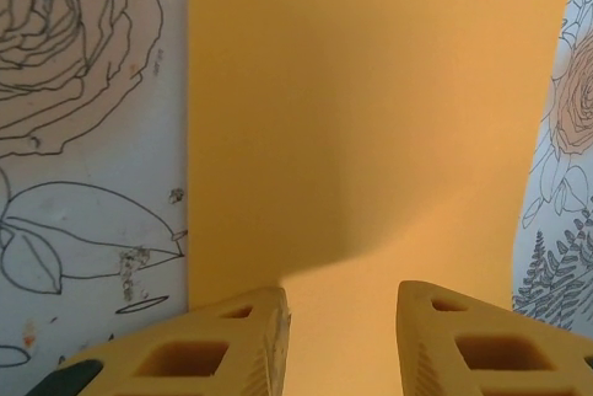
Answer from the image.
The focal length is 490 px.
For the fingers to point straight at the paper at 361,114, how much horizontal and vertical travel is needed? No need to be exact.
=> 0 centimetres to the right; 3 centimetres up
